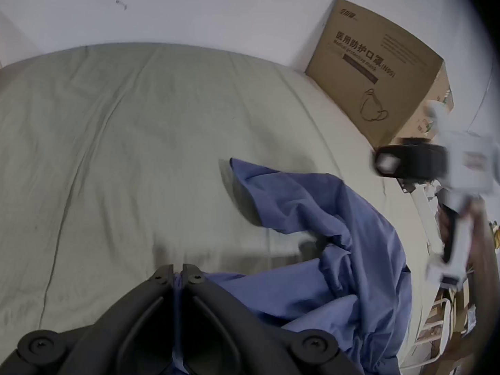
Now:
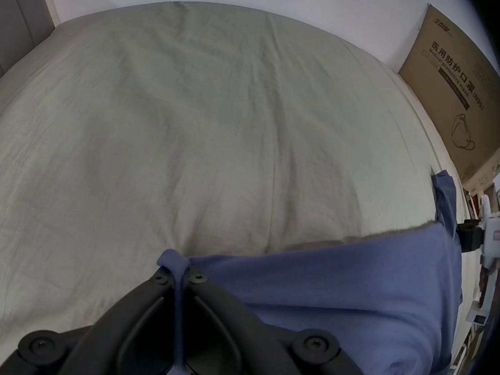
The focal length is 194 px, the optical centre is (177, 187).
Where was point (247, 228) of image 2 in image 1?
[59, 189]
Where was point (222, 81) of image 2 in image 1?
[76, 115]
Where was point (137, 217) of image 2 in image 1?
[16, 190]
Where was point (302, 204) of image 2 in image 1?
[95, 175]
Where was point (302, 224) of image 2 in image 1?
[91, 185]
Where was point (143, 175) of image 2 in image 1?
[22, 172]
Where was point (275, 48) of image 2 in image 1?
[135, 79]
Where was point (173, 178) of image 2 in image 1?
[33, 171]
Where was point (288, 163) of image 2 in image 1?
[94, 156]
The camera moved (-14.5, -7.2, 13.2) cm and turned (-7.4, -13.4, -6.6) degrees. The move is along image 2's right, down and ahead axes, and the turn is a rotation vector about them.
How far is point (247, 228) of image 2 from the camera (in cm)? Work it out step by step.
Same point in image 1: (59, 189)
Lens distortion: too large to triangulate
Estimated depth ≈ 12.7 cm
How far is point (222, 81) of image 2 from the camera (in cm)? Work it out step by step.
Same point in image 1: (76, 115)
Lens distortion: too large to triangulate
Estimated depth ≈ 20.0 cm
